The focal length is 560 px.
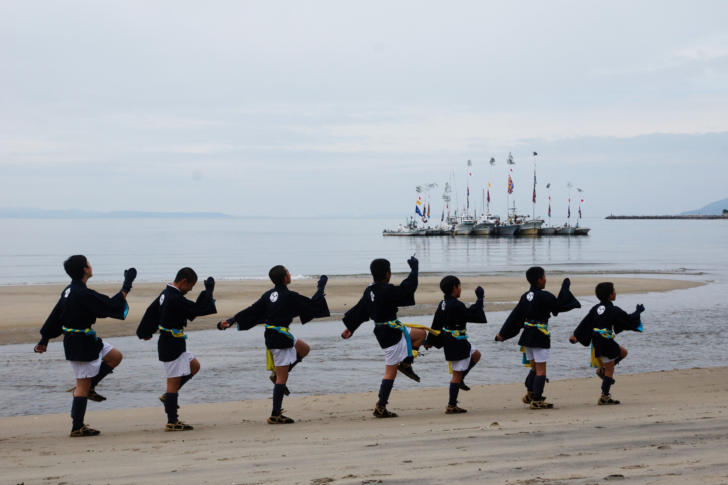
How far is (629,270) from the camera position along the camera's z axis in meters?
34.0

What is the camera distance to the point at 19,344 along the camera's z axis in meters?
12.6

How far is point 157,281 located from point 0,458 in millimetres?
24433

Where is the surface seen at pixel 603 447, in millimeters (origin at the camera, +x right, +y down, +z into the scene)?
(1996, 1711, 4703)

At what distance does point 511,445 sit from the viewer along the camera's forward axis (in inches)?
193

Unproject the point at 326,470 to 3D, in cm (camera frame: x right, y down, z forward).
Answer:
(-28, 175, 433)

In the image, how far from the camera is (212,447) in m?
5.23

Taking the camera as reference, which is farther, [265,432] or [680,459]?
[265,432]

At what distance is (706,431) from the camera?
16.9 ft

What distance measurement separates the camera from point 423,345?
24.1 feet

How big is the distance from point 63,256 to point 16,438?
48034mm

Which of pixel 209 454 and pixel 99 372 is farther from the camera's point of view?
pixel 99 372

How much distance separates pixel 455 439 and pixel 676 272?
31.8 m

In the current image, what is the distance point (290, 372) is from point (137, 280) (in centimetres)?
2182

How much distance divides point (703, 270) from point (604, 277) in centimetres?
939

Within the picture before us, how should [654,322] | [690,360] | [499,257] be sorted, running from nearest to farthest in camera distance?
[690,360], [654,322], [499,257]

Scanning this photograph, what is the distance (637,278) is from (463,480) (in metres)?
27.6

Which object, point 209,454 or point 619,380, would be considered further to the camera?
point 619,380

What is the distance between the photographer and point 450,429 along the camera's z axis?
569 cm

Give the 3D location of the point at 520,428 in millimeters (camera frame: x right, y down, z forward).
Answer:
(1560, 1848, 5613)

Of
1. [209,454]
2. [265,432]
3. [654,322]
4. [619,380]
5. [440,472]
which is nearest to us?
[440,472]

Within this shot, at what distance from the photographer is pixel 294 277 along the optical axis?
30.2 m

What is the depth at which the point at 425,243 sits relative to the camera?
259ft
